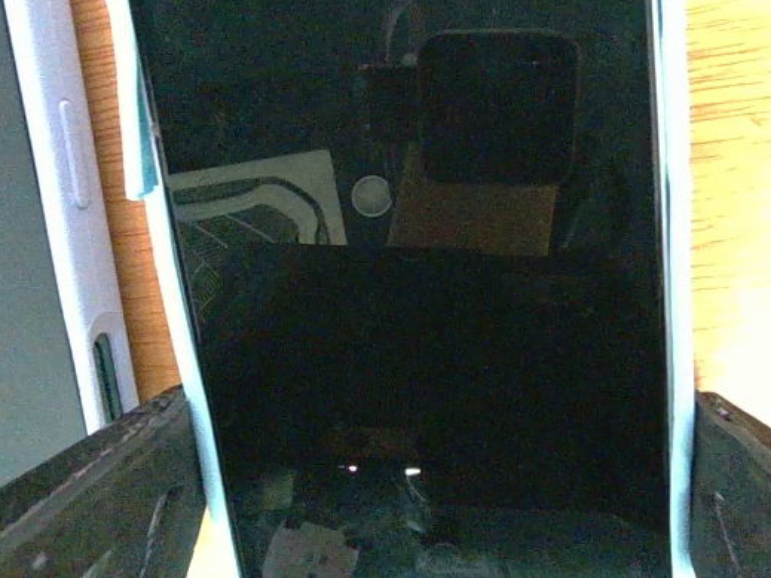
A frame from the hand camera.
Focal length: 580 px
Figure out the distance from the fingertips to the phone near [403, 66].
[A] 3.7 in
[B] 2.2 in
B
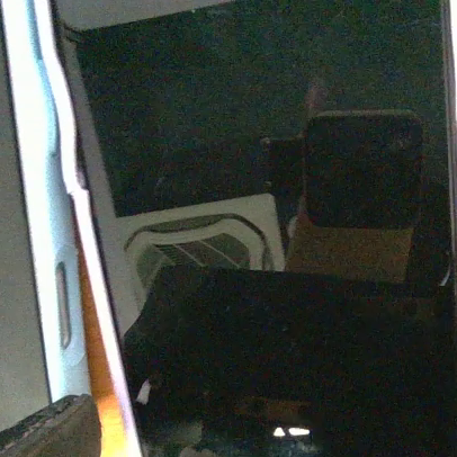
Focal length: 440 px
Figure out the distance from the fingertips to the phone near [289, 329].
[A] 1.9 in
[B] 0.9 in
B
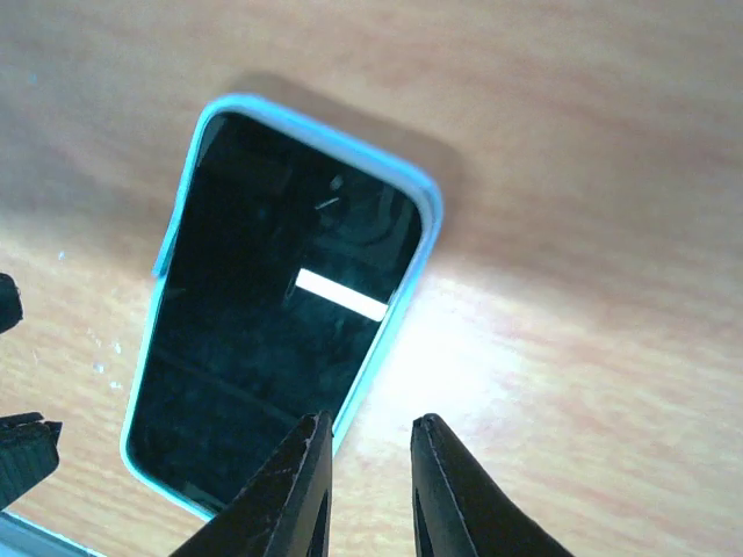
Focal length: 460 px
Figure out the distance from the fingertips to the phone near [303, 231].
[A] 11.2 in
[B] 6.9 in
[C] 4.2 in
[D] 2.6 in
D
